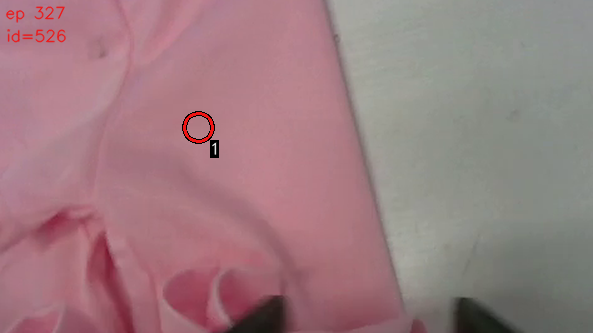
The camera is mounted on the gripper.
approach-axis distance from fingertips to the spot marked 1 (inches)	3.6
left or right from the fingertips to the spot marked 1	left
